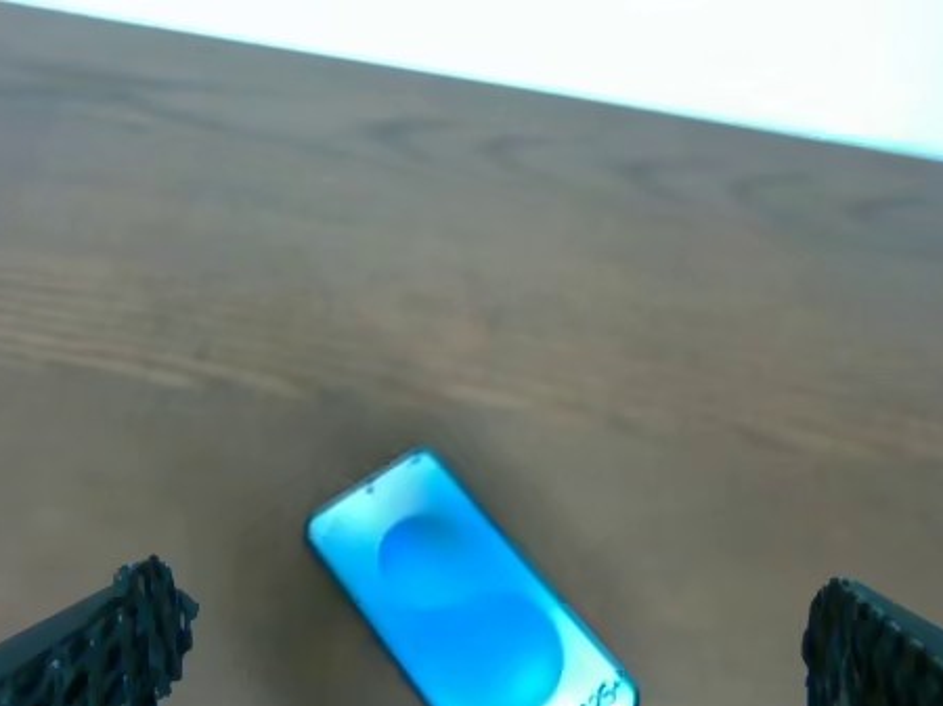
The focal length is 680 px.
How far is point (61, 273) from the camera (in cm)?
38.4
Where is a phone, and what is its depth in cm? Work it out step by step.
Location: (529, 692)
Endpoints: (407, 674), (529, 568)
Apparent size = sqrt((529 - 407)^2 + (674 - 568)^2) = 162 px
Physical size ≈ 7.1 cm
Depth = focal length * physical size / apparent size = 680 * 7.1 / 162 = 29.8 cm
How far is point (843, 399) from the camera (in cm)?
43.3
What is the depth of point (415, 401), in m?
0.38
